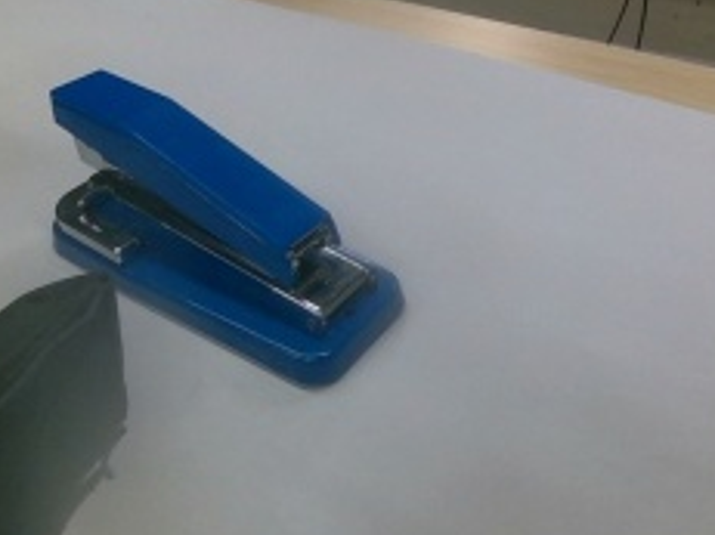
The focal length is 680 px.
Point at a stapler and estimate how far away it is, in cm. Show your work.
Position in the image: (212, 239)
Edge pixels: (165, 309), (250, 158)
Span in the image = √((250 - 165)² + (309 - 158)²) = 173 px
Actual span ≈ 5.7 cm
Depth = focal length × actual span / span in the image = 680 × 5.7 / 173 = 22.4 cm
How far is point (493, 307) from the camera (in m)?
0.223
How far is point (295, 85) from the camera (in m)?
0.355
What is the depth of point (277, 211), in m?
0.202
